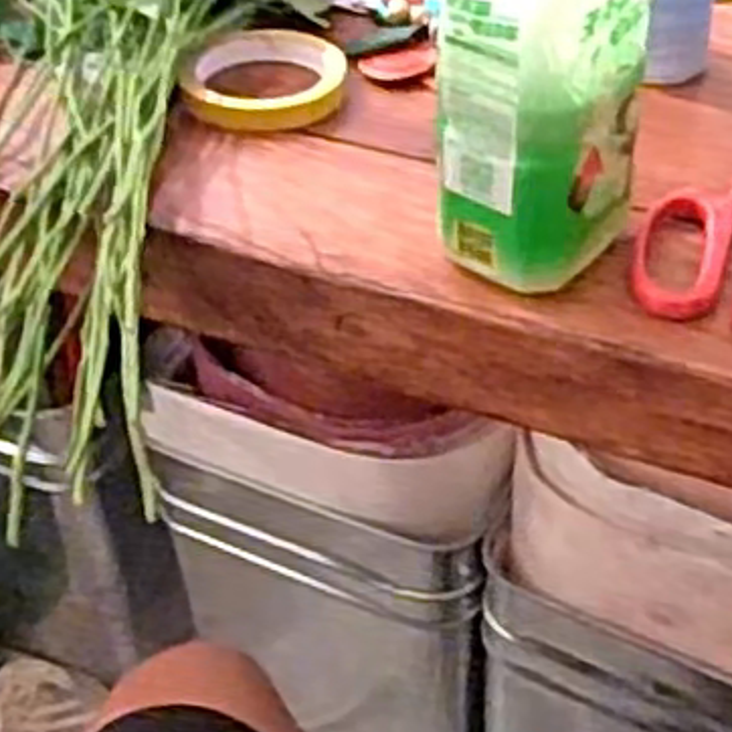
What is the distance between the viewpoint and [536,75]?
1.674 ft

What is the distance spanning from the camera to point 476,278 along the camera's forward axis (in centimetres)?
60.7

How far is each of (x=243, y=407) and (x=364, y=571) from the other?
0.17 metres

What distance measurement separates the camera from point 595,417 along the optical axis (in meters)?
0.60

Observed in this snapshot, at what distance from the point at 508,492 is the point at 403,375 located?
0.29 m

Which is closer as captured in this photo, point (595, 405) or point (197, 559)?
point (595, 405)

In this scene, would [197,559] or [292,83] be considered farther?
[197,559]

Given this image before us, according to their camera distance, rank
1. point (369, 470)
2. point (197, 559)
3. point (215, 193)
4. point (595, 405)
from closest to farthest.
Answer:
point (595, 405) → point (215, 193) → point (369, 470) → point (197, 559)

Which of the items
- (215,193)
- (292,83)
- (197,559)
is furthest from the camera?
(197,559)

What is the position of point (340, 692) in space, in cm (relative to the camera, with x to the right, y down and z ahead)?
(-2.4, 32.4, 127.6)

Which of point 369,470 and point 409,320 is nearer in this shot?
point 409,320

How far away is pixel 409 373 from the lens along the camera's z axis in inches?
25.09

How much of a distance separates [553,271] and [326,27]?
27.1cm

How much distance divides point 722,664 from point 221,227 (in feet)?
1.43

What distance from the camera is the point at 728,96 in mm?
749

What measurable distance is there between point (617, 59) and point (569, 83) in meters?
0.03

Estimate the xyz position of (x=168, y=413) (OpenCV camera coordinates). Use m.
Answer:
(-0.147, 0.035, 0.951)

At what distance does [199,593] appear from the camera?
1213mm

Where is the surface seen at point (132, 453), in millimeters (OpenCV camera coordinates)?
(-207, 77, 1137)

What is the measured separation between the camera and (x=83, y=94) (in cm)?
69.2

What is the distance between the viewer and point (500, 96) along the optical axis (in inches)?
20.71

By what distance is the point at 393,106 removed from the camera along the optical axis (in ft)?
2.39

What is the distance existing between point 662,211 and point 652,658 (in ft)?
1.24
